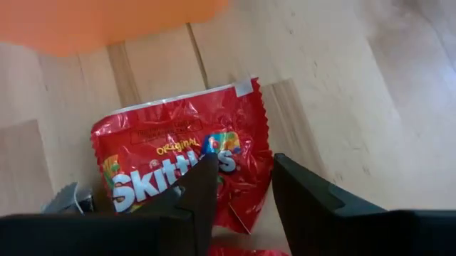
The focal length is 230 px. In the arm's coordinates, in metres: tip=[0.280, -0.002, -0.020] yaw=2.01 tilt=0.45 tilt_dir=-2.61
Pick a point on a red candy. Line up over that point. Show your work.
Red candy: pixel (181, 160)
Going straight down, the gripper lands at: (250, 166)
Error right in the picture ≈ -0.027 m
Error up in the picture ≈ 0.004 m
Picture right, in the arm's axes = (cos(yaw), sin(yaw)) = (cos(2.01), sin(2.01)) = (-0.425, 0.905)
Picture up, in the arm's axes = (-sin(yaw), cos(yaw)) = (-0.905, -0.425)
Move = error right · picture right + error up · picture up = -0.027 · (-0.425, 0.905) + 0.004 · (-0.905, -0.425) = (0.008, -0.026) m
Target = tip + move = (0.280, -0.002) + (0.008, -0.026) = (0.288, -0.028) m
Length of the move = √(0.008² + (-0.026)²) = 0.027 m
Lined up before moving (within 0.02 m)? 0.027 ≥ 0.02, so no
